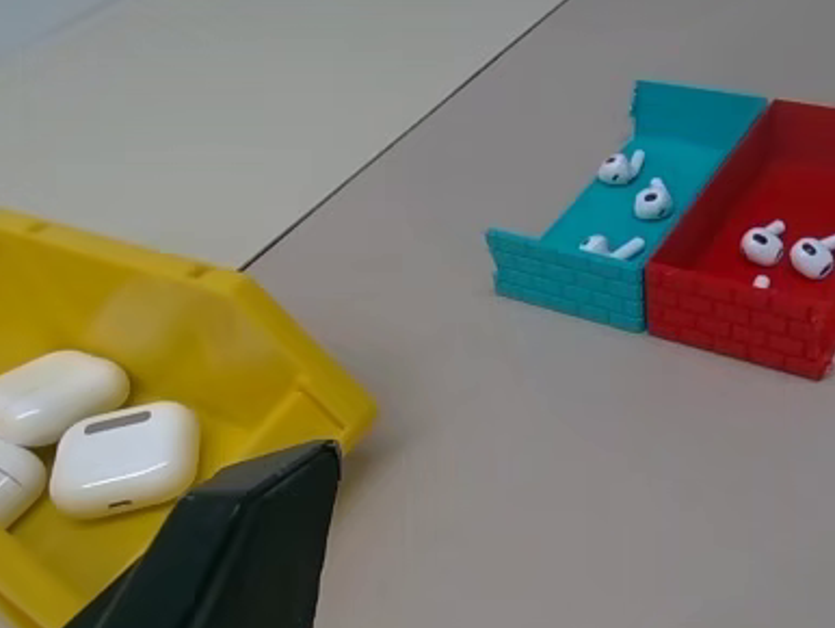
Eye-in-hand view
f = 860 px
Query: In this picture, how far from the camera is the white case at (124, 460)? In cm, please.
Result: About 29.5 centimeters
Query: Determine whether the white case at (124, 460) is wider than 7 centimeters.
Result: Nope
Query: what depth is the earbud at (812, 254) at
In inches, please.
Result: About 13.7 inches
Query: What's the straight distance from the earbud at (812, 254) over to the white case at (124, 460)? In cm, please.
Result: About 27.4 centimeters
